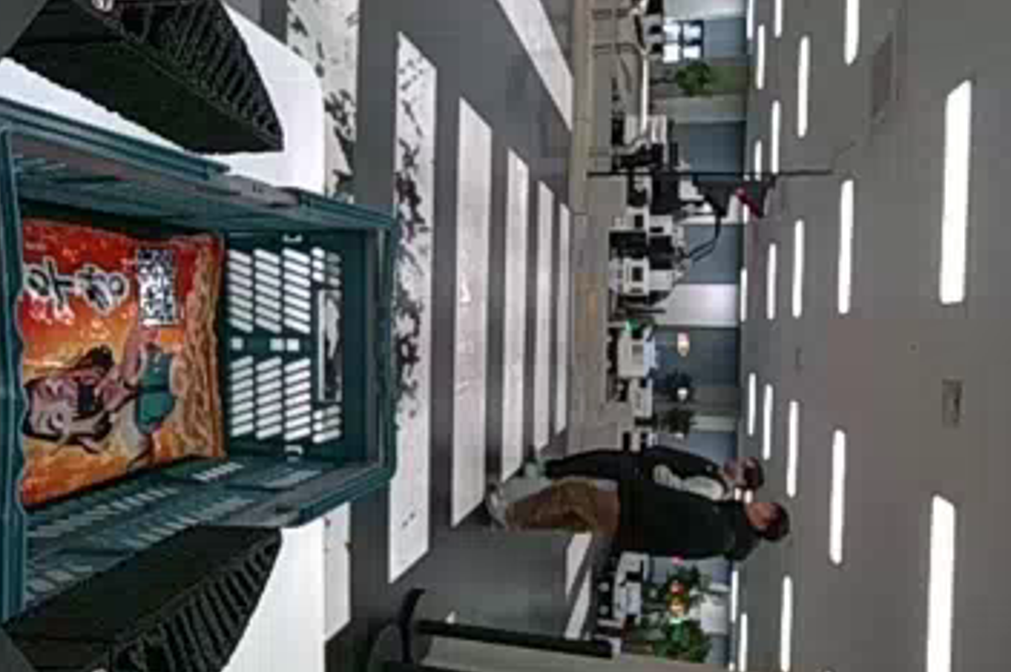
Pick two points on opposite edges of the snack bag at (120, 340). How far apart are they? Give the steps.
Real span: about 14.7 cm
Edge pixels: (120, 236), (120, 475)
Span in pixels = 475 - 236 = 239 px
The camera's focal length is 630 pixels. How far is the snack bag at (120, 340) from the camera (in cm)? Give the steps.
Distance = focal length * real span / span in pixels = 630 * 14.7 / 239 = 38.7 cm
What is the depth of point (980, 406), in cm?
329.1
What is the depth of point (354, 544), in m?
2.279
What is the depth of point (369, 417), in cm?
47.8
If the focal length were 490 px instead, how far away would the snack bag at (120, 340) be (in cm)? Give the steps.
Distance = focal length * real span / span in pixels = 490 * 14.7 / 239 = 30.1 cm
